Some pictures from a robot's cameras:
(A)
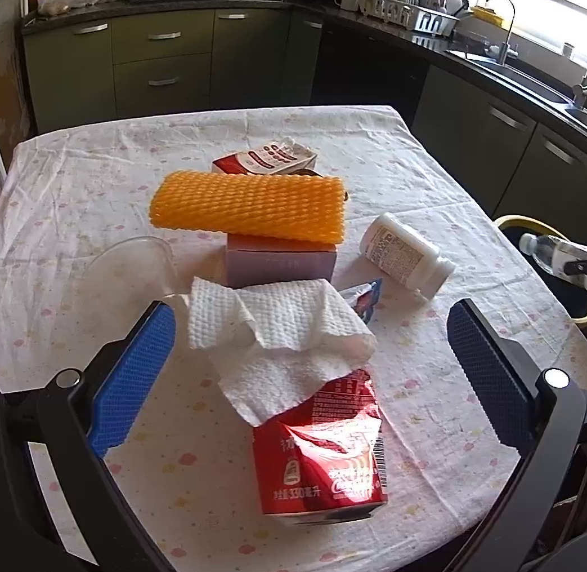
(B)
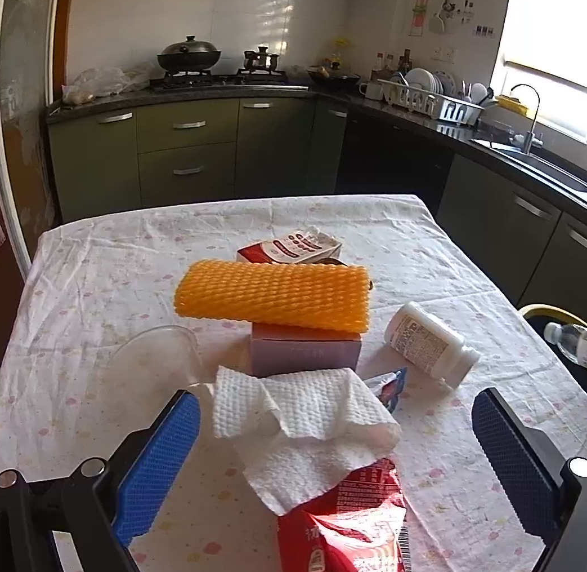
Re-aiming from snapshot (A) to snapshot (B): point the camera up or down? Up.
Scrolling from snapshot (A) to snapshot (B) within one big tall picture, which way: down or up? Up.
